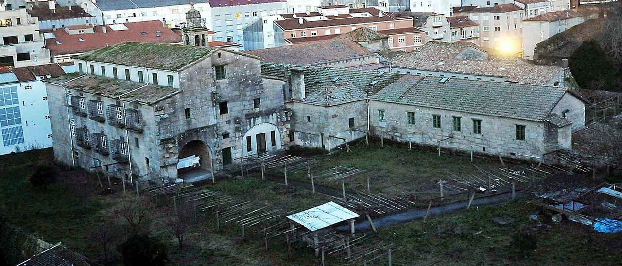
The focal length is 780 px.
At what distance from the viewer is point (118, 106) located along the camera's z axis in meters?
45.2

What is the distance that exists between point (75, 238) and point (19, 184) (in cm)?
1300

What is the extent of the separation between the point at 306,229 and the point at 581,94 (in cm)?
2961

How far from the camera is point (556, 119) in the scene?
136ft

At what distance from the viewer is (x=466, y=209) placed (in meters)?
35.6

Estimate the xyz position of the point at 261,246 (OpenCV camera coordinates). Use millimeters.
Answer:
(-2085, 4817, 32875)

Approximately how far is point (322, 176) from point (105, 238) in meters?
13.7

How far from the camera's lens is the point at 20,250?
34781 mm

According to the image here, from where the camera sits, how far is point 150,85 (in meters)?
45.5

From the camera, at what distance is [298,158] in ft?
154

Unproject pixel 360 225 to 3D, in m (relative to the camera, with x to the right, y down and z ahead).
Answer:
(2.18, 4.09, 34.38)

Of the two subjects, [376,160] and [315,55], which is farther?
[315,55]

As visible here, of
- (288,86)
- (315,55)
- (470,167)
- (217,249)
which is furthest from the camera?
(315,55)

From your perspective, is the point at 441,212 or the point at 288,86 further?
the point at 288,86

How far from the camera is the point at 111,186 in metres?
44.1

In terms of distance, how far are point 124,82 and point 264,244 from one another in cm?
1872

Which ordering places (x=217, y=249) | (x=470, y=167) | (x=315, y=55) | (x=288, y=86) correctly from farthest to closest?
(x=315, y=55)
(x=288, y=86)
(x=470, y=167)
(x=217, y=249)

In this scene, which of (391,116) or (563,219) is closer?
(563,219)

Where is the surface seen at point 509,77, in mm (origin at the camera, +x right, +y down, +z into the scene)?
(14390, -4033, 56375)

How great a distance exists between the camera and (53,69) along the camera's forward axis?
58.3 metres

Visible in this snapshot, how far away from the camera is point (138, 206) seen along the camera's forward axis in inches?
1549

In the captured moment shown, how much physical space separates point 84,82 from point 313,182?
1834 centimetres

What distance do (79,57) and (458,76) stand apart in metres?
28.6
